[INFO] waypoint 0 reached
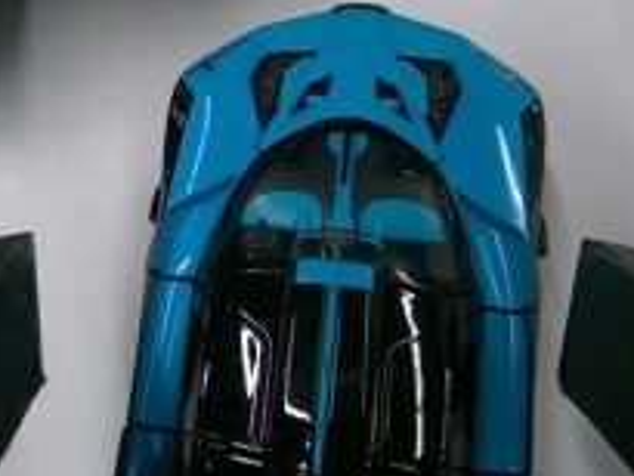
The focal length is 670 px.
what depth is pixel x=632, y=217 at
139 millimetres or so.

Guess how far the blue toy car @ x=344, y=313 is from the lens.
101 millimetres, roughly.

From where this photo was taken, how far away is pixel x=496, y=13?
Pixel x=496, y=13 sits about 155 millimetres away.

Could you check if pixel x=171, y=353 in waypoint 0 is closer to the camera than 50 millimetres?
no

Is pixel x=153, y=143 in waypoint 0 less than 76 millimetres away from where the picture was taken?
no

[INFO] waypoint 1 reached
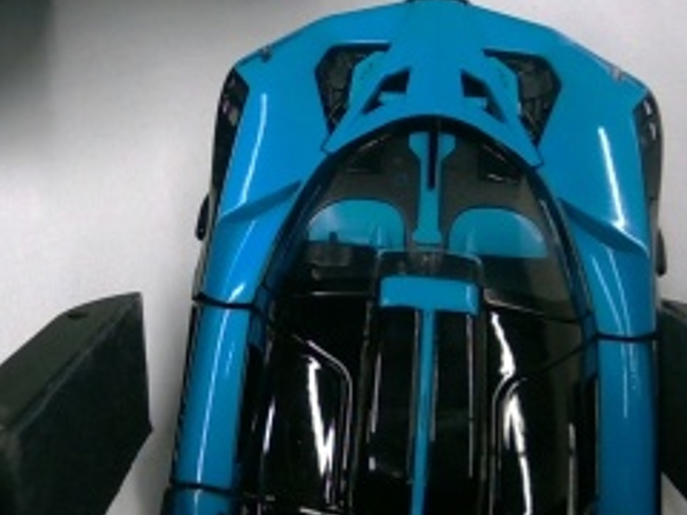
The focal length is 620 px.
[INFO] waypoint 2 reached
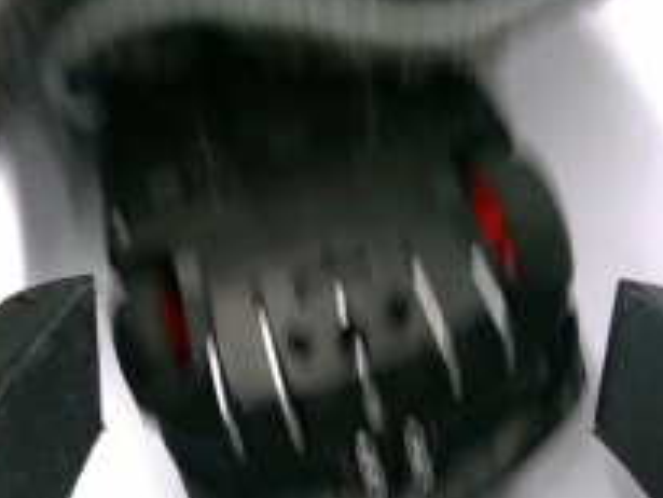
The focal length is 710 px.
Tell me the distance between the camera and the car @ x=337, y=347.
Depth: 89 millimetres.

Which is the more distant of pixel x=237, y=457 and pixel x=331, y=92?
That would be pixel x=331, y=92.

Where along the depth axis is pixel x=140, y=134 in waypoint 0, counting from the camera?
It's 147 millimetres away.

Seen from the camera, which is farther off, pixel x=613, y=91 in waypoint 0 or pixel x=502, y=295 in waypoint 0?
Pixel x=613, y=91 in waypoint 0.

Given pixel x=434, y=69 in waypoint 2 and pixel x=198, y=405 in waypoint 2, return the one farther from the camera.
Pixel x=434, y=69 in waypoint 2.

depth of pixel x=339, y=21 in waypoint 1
Somewhere near 108 millimetres.

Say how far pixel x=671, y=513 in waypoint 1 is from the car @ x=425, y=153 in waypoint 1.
66 millimetres

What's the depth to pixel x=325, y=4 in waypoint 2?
Around 107 millimetres.

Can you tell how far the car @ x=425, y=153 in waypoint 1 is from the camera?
Roughly 82 millimetres from the viewpoint.

